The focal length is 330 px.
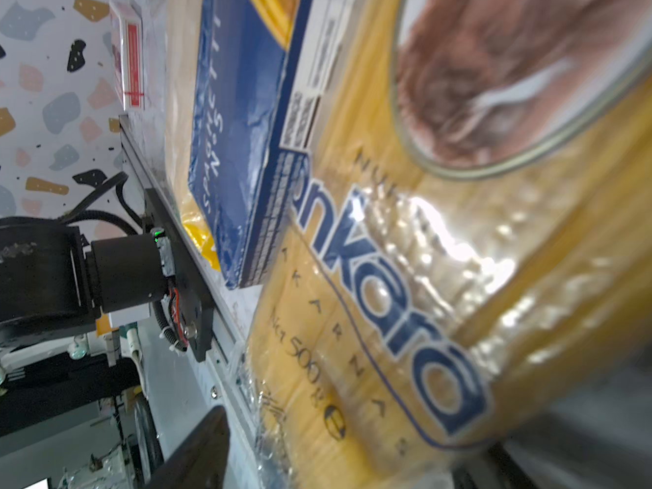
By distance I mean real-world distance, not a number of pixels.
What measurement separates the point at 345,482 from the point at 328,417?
1.9cm

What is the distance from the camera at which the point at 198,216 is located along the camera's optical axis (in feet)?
0.59

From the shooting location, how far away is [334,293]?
0.294 ft

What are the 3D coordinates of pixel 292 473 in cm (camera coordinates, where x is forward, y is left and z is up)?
(12.9, 1.3, -8.1)

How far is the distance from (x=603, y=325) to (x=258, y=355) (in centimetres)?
11.4

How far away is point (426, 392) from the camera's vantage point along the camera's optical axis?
70 mm

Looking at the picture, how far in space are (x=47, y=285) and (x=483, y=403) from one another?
305mm

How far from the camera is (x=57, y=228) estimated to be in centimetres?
27.7

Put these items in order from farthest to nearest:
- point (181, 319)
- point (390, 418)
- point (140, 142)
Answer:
point (140, 142) → point (181, 319) → point (390, 418)

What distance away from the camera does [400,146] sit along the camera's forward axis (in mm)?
66

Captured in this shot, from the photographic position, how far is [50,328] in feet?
0.86

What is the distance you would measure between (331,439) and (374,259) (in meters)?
0.06

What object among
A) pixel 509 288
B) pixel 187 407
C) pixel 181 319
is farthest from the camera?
pixel 187 407

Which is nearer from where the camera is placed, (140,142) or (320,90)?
(320,90)

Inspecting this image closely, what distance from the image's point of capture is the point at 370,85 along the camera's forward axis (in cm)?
7.0

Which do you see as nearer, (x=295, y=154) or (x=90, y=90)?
(x=295, y=154)

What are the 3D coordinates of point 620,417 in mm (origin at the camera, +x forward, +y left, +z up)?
(63, -58, -31)

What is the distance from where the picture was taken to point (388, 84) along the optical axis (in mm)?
66

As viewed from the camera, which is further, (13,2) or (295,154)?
(13,2)

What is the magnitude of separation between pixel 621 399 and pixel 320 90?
0.294 feet

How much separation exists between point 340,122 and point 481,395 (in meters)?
0.06

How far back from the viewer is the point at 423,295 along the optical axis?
67 millimetres

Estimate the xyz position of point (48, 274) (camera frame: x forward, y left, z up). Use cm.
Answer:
(25.7, 20.8, -2.1)
